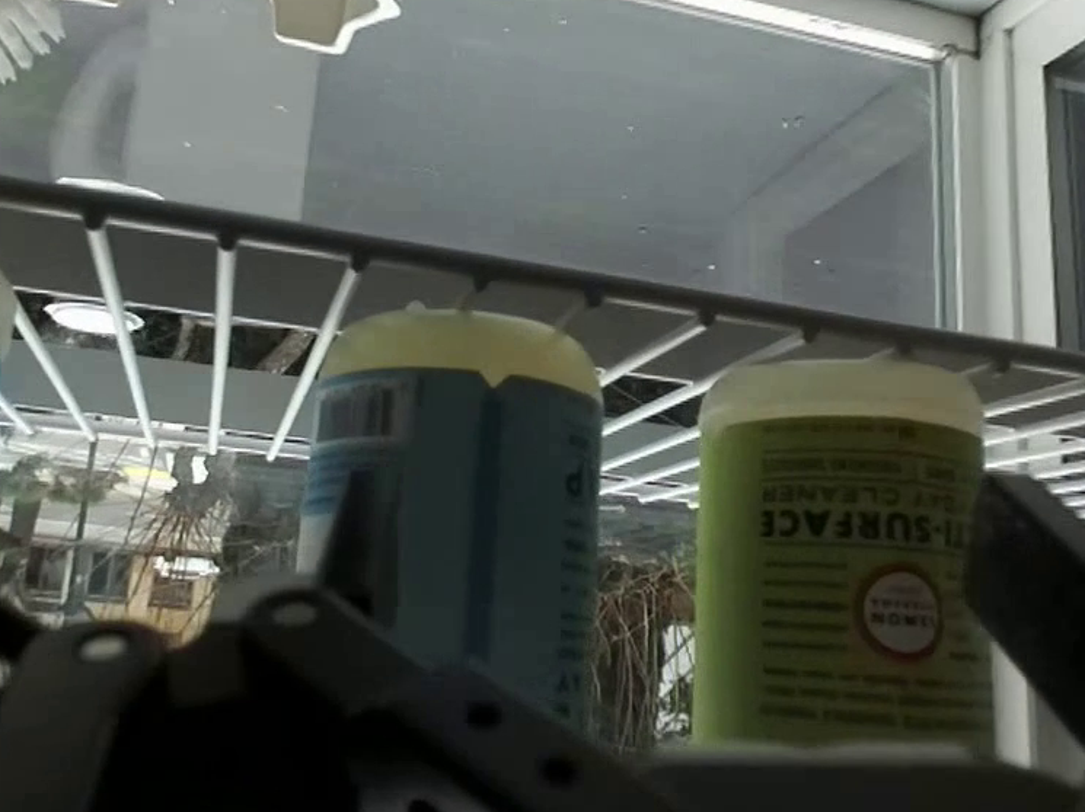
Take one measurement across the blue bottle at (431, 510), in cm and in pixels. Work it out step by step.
True span ≈ 6.4 cm
Endpoints: (302, 502), (597, 522)
Apparent span = √((597 - 302)² + (522 - 502)²) = 296 px
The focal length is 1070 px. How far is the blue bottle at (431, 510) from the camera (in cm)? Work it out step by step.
Distance = focal length × true span / apparent span = 1070 × 6.4 / 296 = 23.1 cm
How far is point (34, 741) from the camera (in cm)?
9.4
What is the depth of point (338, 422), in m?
0.230
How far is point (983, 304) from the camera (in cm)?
62.6
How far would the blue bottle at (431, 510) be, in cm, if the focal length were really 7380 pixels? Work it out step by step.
Distance = focal length × true span / apparent span = 7380 × 6.4 / 296 = 159.6 cm
